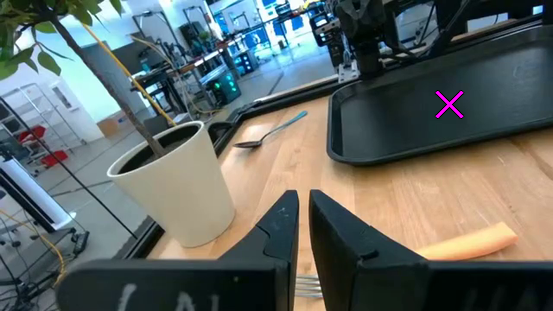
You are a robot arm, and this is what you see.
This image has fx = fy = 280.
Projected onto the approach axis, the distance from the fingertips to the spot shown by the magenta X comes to 35.1 centimeters.
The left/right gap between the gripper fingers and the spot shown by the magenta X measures 26.1 centimeters right.
